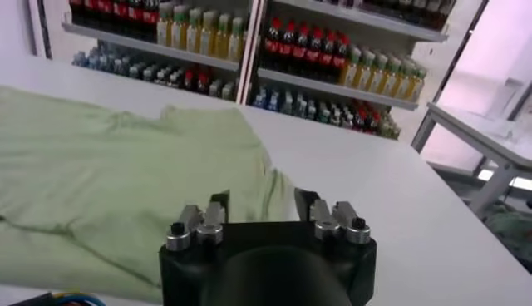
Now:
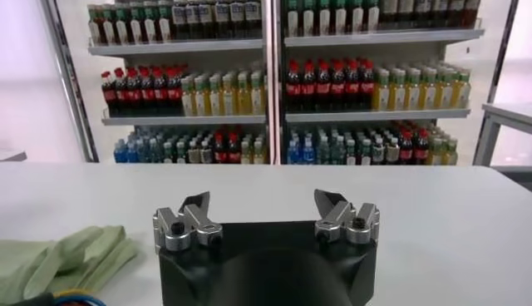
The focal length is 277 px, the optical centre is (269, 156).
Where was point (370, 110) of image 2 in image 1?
[336, 83]
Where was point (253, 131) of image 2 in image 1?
[223, 77]
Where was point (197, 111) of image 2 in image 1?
[171, 42]
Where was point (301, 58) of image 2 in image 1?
[285, 17]
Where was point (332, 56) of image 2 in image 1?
[314, 23]
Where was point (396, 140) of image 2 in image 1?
[351, 116]
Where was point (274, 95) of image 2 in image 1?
[251, 46]
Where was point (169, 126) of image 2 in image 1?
[138, 51]
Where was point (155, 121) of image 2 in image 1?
[122, 41]
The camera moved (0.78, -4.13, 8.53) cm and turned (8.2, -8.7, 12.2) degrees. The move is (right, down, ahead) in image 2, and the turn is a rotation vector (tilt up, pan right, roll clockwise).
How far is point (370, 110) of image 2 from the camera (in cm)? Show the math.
Same point in image 1: (336, 83)
Lens distortion: small
With the camera's turn undone = (336, 83) rotated by (-8.2, 8.7, -12.2) degrees = (366, 105)
Disparity in y = 105 - 110 = -5 px, too small to triangulate
Depth by eye ≈ 137.3 cm
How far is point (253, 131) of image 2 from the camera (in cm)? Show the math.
Same point in image 1: (223, 77)
Lens distortion: small
With the camera's turn undone = (223, 77) rotated by (-8.2, 8.7, -12.2) degrees = (255, 126)
Disparity in y = 126 - 131 = -5 px, too small to triangulate
Depth by eye ≈ 165.3 cm
